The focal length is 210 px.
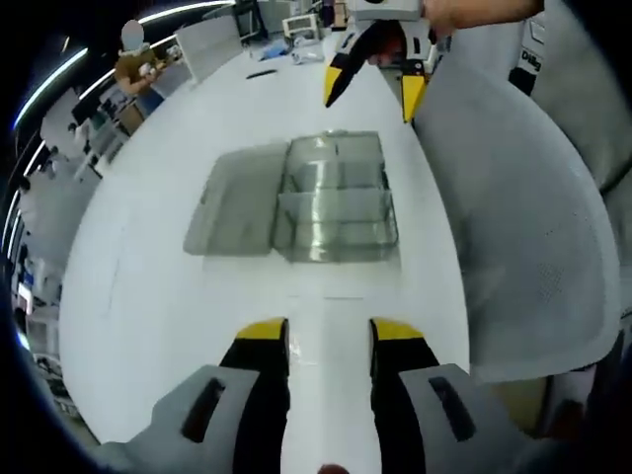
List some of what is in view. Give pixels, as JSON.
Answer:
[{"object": "clear grey compartment box", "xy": [336, 197]}, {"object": "thin clear divider", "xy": [328, 321]}, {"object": "white table", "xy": [148, 286]}]

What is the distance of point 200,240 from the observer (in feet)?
0.736

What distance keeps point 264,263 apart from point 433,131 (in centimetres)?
32.8

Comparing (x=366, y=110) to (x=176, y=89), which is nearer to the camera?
(x=366, y=110)

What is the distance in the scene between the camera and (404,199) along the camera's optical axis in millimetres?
252

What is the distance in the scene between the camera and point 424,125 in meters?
0.308

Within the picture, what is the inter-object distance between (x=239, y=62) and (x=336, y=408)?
1425mm

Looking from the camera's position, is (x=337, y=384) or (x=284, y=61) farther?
(x=284, y=61)

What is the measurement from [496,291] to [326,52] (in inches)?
38.66

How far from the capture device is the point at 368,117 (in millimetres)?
351

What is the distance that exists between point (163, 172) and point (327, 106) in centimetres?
41.4

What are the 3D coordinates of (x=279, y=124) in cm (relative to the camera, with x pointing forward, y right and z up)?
(36.8, -8.9, 20.7)

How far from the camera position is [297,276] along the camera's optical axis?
0.221 metres

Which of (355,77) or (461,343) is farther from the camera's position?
(355,77)

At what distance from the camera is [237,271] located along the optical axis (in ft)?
0.759

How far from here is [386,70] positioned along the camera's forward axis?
2.323 meters

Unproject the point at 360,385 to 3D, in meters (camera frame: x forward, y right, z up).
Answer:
(0.158, 0.034, -0.148)

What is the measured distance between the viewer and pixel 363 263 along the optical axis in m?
0.219
